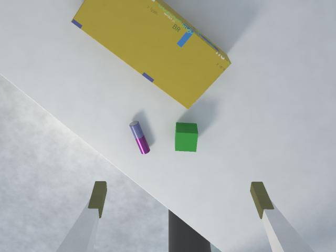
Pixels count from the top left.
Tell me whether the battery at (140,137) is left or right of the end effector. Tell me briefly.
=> Left.
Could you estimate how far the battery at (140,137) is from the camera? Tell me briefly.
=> About 18.8 inches.
